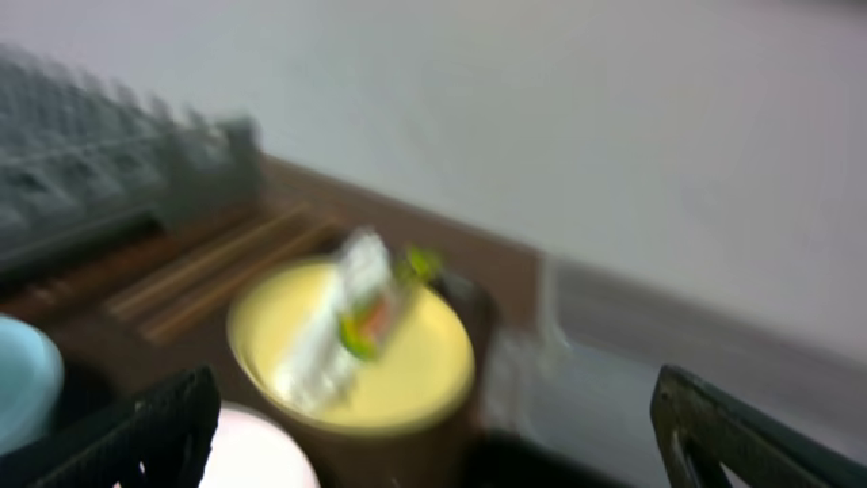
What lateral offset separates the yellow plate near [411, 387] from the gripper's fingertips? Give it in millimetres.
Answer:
Left by 15mm
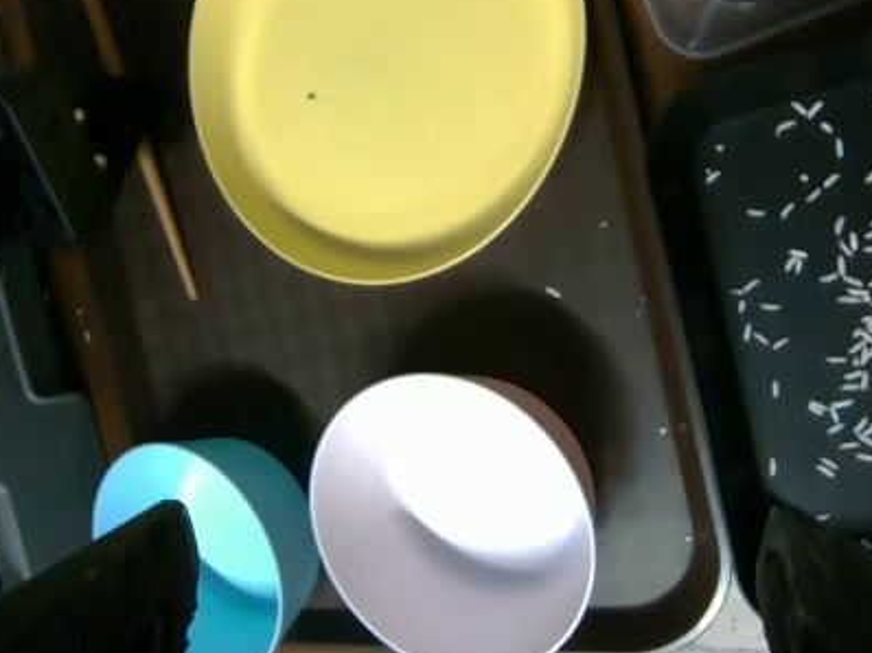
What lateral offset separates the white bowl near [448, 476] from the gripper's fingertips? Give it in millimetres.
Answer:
Left by 10mm
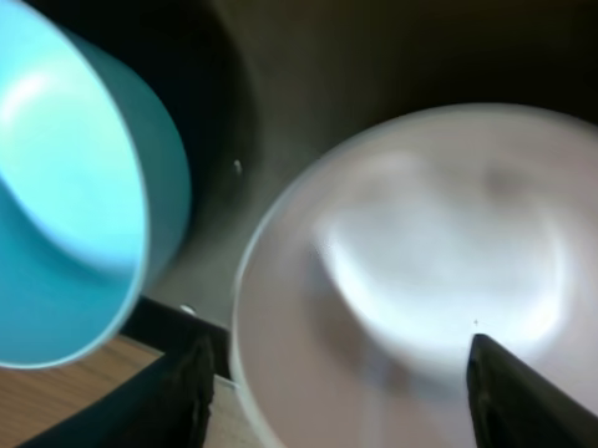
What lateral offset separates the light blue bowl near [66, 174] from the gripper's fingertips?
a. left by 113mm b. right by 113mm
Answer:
a
